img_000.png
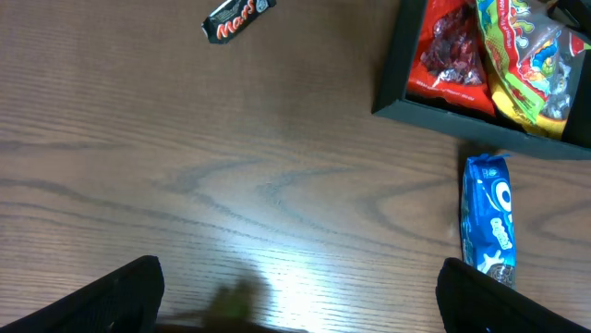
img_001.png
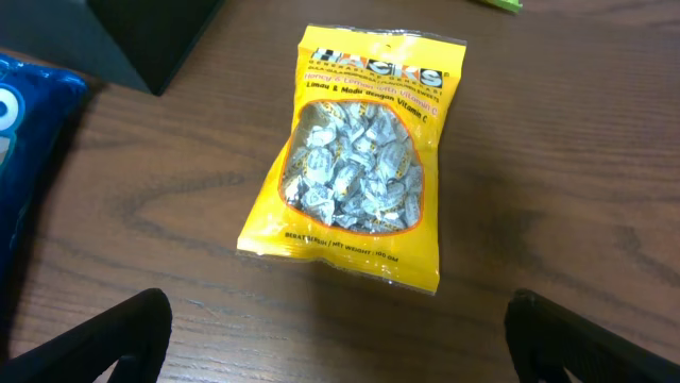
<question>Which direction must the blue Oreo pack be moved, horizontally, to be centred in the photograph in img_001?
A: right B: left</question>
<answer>A</answer>
